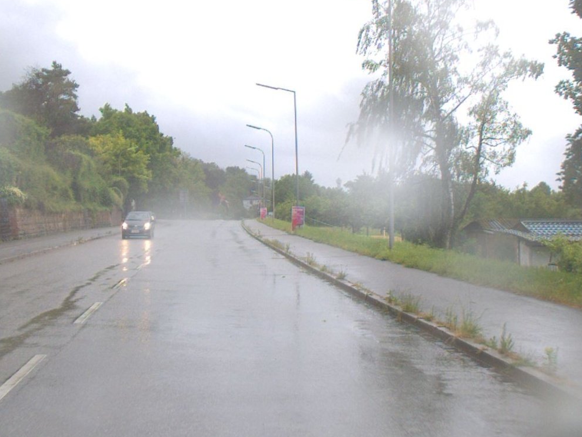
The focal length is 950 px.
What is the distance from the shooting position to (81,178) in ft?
245

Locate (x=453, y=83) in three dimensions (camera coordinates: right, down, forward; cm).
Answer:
(825, -653, 4886)

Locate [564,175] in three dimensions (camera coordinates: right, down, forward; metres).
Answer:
(5.44, -0.81, 19.30)

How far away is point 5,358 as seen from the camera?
9.68m

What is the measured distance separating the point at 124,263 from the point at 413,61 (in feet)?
81.5

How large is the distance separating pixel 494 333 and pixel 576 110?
10.2m

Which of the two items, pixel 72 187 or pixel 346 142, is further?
pixel 72 187

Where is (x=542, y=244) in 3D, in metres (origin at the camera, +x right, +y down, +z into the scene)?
(9.95, 0.99, 38.31)

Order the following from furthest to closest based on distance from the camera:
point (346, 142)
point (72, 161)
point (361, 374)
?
point (72, 161), point (346, 142), point (361, 374)

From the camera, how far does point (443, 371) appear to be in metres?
9.45

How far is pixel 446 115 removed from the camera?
1907 inches

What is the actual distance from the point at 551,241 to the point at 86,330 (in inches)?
1076

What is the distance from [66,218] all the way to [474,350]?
52.5 metres

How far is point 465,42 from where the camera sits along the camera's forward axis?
51.6m

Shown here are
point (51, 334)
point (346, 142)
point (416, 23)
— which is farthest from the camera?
point (346, 142)

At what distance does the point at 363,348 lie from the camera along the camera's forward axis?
10.8 metres

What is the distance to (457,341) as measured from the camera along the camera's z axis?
11352mm

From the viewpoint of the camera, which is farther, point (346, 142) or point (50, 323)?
point (346, 142)

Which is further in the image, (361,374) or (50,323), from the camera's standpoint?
(50,323)

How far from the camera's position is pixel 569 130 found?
64.5 ft

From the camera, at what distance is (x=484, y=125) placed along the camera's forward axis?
168 ft

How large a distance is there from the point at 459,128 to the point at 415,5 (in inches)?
284

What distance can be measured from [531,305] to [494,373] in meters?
4.38
